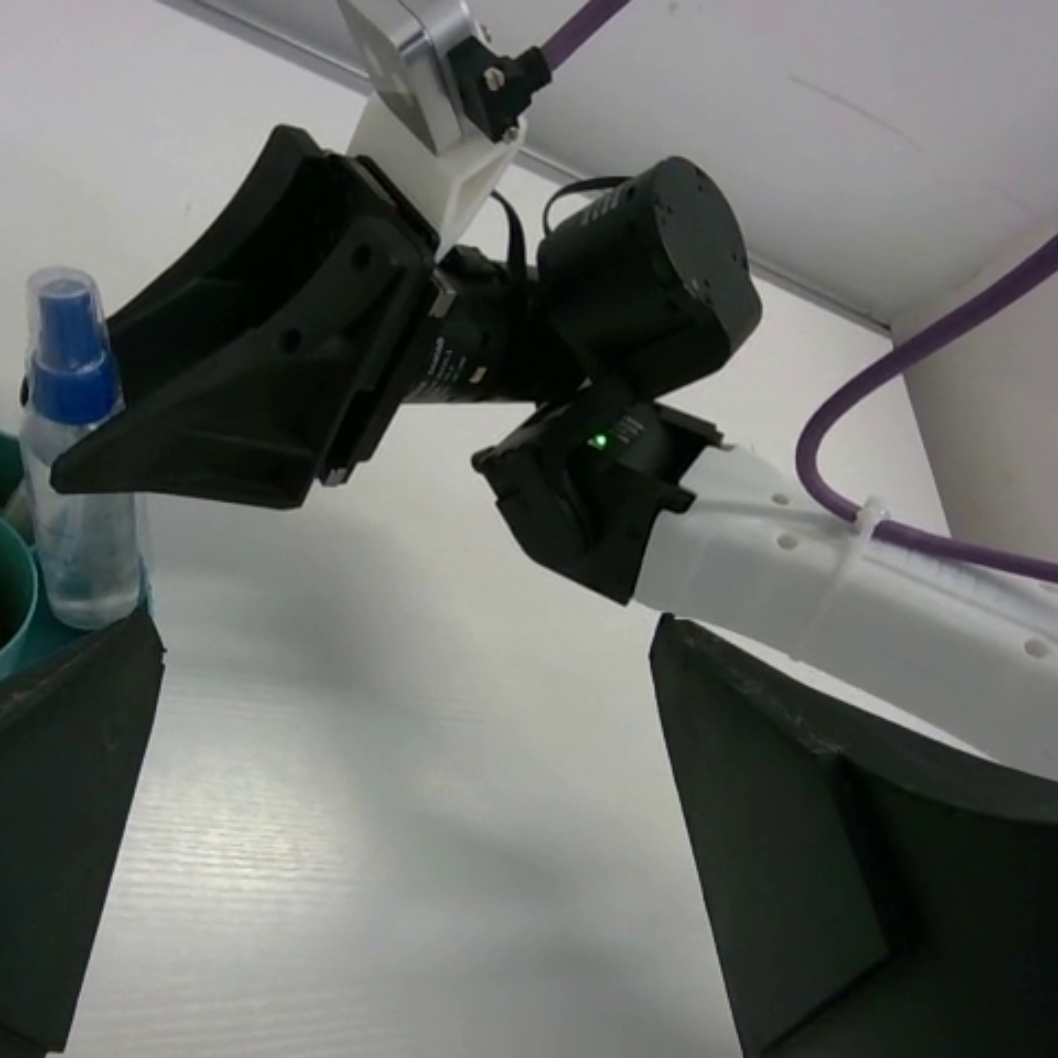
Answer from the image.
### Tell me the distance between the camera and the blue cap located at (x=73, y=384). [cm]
approx. 23.3 cm

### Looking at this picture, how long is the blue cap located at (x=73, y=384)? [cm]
approx. 4.3 cm

